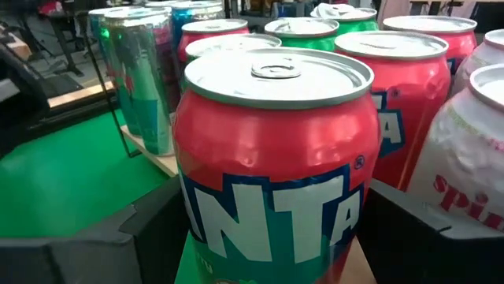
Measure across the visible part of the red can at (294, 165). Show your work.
Physical span ≈ 5.7 cm
Endpoints: (178, 165), (374, 165)
Span in pixels = 374 − 178 = 196 px
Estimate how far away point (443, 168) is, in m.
0.084
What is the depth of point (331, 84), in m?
0.071
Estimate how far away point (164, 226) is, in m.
0.073
